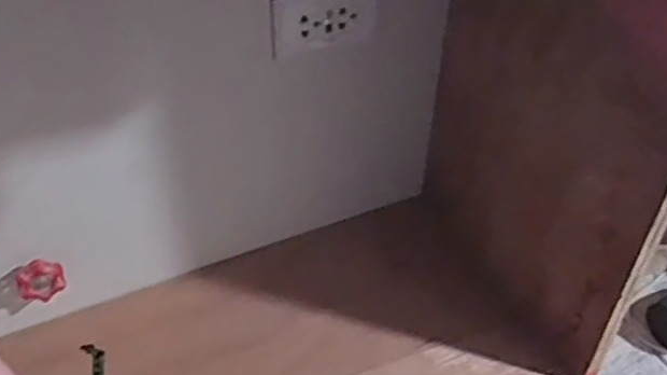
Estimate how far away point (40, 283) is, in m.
0.772
